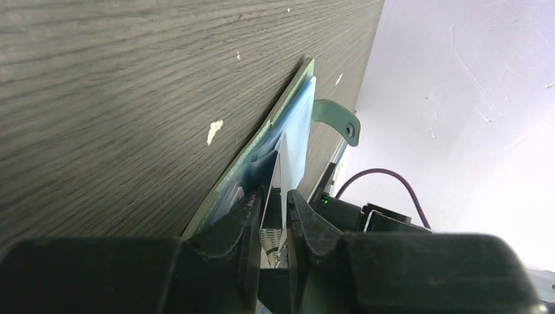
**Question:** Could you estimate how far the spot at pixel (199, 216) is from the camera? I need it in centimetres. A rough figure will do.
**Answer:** 11 cm

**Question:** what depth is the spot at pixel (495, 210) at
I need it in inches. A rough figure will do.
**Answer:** 24 in

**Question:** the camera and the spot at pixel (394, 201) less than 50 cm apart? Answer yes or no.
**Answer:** No

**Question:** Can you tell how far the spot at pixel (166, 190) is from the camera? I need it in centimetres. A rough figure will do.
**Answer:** 8 cm

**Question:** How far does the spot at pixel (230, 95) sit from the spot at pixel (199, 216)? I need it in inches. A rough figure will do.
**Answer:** 2 in

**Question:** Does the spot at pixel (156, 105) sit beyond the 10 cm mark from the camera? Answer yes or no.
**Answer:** No

